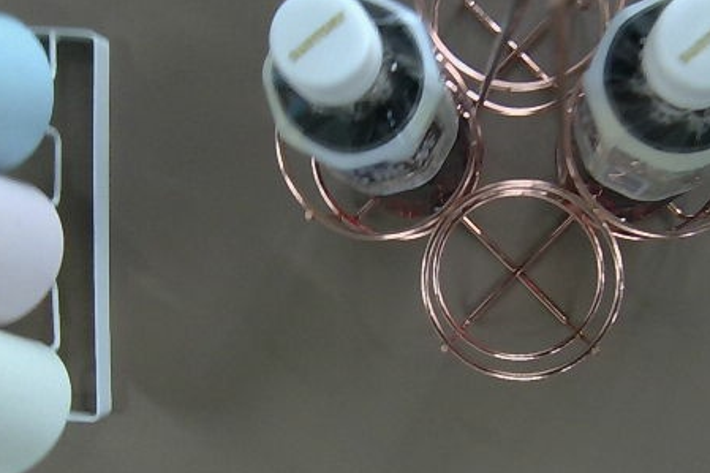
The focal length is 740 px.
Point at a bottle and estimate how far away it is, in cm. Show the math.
Position in the image: (359, 100)
Edges: (276, 120), (433, 59)
Size in the image = √((433 - 276)² + (120 - 59)²) = 168 px
Real size ≈ 6.4 cm
Distance = focal length · real size / size in the image = 740 · 6.4 / 168 = 28.2 cm
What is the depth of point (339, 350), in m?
0.458
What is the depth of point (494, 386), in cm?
45.5
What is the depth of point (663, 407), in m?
0.448
